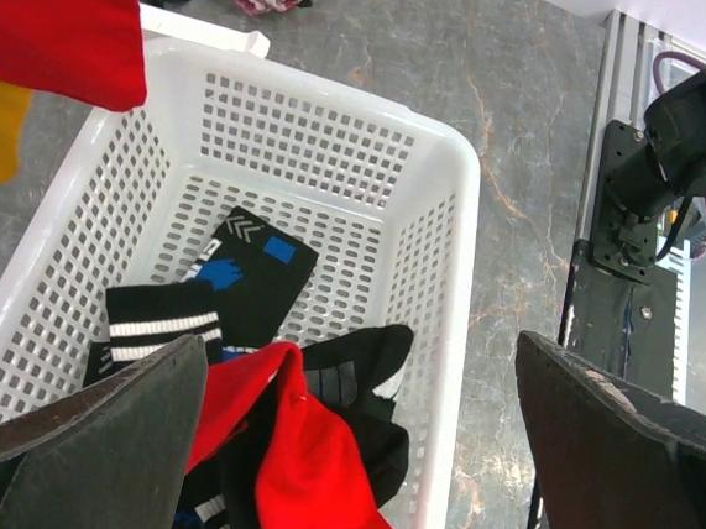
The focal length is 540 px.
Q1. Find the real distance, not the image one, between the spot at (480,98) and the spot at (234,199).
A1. Somewhere around 299 millimeters.

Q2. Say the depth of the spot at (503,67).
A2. Looks like 613 millimeters.

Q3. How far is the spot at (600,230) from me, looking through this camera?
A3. Its depth is about 531 millimeters.

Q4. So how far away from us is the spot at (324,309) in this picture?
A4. It's 434 millimeters away.

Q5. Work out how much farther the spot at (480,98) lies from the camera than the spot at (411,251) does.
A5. That's about 149 millimeters.

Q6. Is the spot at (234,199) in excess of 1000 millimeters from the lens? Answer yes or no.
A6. no

